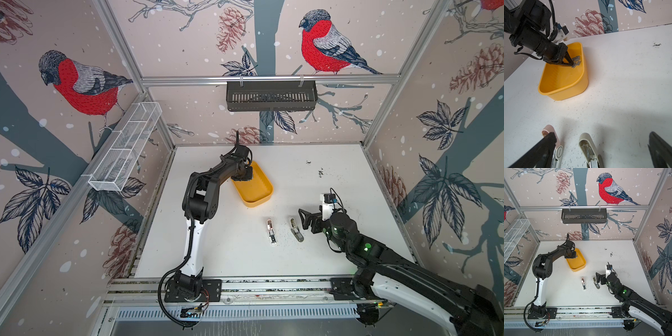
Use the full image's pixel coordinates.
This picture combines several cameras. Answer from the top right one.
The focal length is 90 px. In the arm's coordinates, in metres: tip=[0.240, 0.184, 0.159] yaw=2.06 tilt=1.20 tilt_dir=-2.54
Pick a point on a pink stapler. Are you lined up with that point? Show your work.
Pink stapler: pixel (558, 149)
Spot straight below the gripper: (621, 154)
Gap right in the picture: about -0.145 m
Gap up in the picture: about 0.011 m
Picture right, in the arm's axes = (cos(yaw), sin(yaw)) = (cos(2.06), sin(2.06)) = (-0.470, 0.883)
Picture up, in the arm's axes = (-sin(yaw), cos(yaw)) = (-0.883, -0.470)
Move = gap right * picture right + gap up * picture up = -0.145 * (-0.470, 0.883) + 0.011 * (-0.883, -0.470) = (0.058, -0.133) m
New position = tip + move = (0.240, 0.184) + (0.058, -0.133) = (0.298, 0.051) m
Distance to move = sqrt(0.058^2 + (-0.133)^2) = 0.145 m
Lined up (within 0.02 m)? 0.145 >= 0.02, so no
